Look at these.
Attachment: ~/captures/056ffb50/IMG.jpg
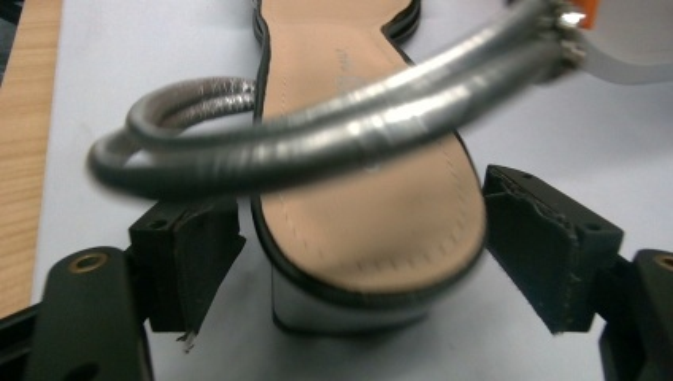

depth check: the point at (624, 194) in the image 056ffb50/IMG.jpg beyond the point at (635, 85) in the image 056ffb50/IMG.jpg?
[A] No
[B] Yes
[A]

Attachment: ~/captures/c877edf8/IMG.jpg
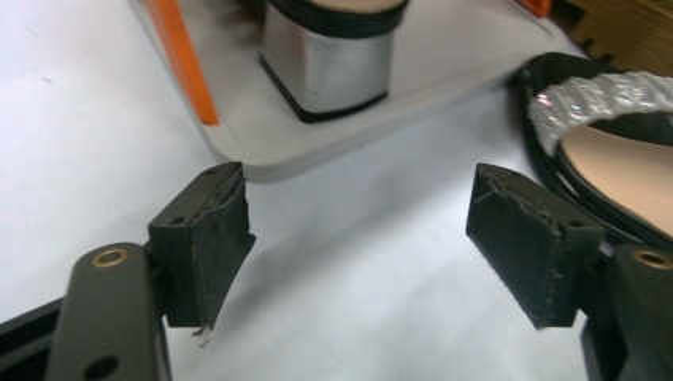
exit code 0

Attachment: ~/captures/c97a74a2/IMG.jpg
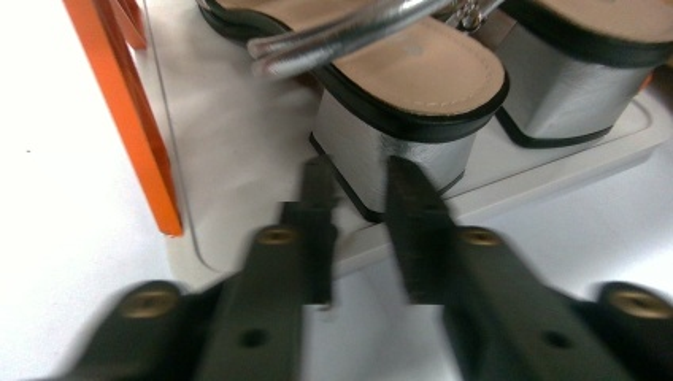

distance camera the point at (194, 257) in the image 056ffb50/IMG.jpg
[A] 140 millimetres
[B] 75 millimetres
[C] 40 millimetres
[B]

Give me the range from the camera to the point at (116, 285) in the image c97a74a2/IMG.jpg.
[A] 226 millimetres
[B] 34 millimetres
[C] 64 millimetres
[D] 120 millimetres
[D]

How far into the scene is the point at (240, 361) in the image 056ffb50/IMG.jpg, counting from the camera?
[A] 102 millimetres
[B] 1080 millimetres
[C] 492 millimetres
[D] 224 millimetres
[A]

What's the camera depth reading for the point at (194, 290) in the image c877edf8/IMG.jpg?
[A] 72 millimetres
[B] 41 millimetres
[A]

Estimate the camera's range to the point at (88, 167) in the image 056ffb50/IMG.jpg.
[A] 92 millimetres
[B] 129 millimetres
[B]

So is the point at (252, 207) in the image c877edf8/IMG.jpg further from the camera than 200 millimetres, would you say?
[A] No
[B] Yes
[A]

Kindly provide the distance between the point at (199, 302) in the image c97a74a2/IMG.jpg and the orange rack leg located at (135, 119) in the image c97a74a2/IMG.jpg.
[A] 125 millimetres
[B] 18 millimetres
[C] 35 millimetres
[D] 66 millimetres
[D]

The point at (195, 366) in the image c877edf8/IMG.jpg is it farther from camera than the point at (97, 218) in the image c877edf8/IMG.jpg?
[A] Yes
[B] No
[B]

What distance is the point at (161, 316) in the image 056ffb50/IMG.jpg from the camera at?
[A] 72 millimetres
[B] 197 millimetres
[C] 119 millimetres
[A]

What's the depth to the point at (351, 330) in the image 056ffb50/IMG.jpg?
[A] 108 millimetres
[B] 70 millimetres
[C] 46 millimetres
[A]

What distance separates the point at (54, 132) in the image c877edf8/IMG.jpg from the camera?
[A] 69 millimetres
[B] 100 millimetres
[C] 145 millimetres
[C]

